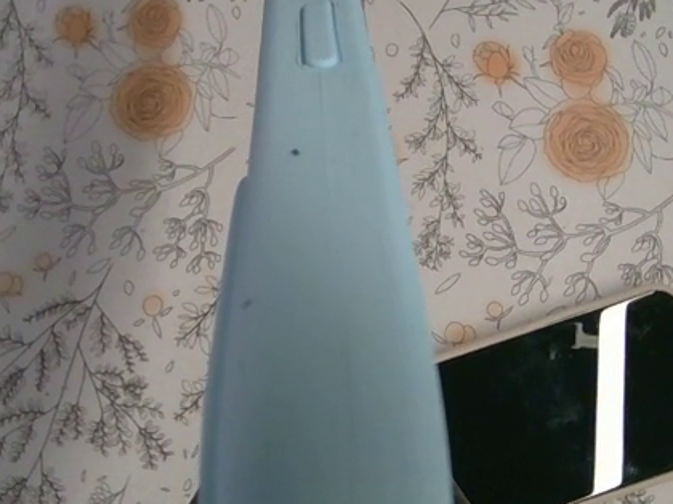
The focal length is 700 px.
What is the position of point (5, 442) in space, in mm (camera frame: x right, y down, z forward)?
(-144, 82, 301)

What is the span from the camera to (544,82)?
322 mm

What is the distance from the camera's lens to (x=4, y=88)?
322 millimetres

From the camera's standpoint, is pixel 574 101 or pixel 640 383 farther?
pixel 574 101

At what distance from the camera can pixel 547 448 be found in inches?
11.45

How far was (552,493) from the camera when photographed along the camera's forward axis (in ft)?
0.948

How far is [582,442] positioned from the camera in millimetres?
291

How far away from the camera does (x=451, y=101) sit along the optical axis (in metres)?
0.321

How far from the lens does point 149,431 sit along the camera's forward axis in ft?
0.990

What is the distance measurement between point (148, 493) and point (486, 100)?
23.0 cm

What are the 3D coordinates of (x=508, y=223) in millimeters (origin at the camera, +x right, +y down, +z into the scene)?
(77, -13, 313)

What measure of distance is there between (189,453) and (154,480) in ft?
0.060

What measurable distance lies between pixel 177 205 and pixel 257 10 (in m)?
0.102

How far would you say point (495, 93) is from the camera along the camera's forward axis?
0.321 m

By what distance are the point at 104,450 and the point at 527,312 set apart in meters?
0.192

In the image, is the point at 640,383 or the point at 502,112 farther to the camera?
the point at 502,112

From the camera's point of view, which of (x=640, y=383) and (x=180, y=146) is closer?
(x=640, y=383)

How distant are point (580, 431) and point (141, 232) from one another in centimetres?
20.6

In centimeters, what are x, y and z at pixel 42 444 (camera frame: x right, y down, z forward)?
(-12.7, 8.3, 30.1)

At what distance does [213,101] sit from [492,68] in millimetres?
132

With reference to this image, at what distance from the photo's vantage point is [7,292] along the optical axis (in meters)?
0.310
